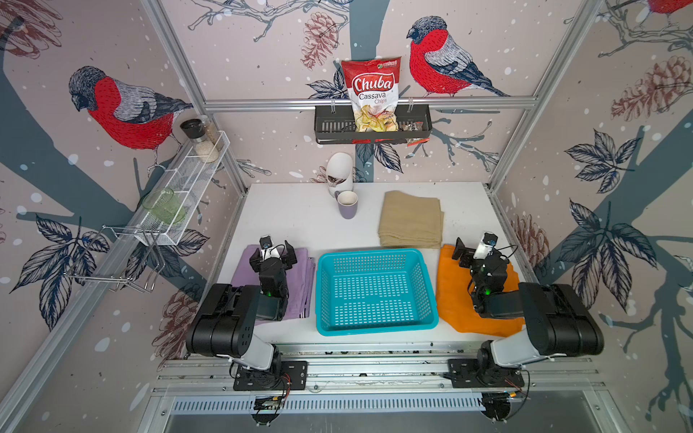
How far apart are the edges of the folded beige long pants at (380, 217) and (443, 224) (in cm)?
25.5
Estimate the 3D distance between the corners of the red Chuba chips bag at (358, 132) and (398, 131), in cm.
13.6
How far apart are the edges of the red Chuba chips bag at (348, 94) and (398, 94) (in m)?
0.16
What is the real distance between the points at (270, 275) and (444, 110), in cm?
86.7
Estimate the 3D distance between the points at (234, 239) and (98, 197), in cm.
49.6
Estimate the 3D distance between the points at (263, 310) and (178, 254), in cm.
44.5
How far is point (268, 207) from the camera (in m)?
1.21
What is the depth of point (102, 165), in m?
0.61
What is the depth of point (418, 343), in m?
0.83
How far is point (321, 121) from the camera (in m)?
0.96
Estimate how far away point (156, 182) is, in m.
0.75
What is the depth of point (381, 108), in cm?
86.9
